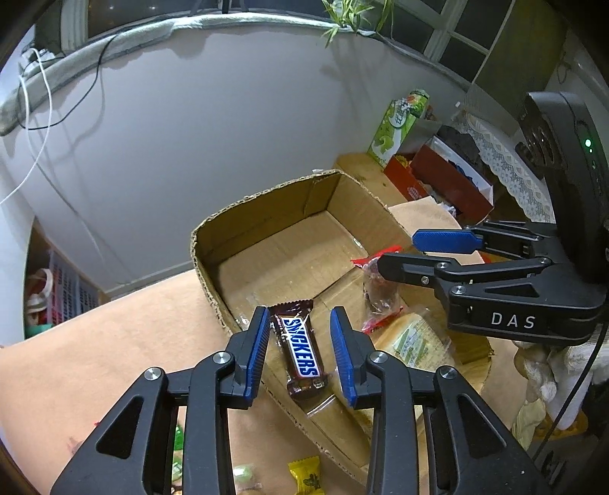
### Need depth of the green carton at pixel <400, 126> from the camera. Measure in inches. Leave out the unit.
25.3

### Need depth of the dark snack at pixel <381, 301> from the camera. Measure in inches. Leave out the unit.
8.0

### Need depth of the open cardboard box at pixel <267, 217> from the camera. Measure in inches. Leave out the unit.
8.5

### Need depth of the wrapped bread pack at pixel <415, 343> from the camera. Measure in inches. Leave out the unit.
6.9

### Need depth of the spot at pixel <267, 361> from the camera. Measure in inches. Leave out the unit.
7.0

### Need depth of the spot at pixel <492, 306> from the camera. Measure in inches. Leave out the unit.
2.6

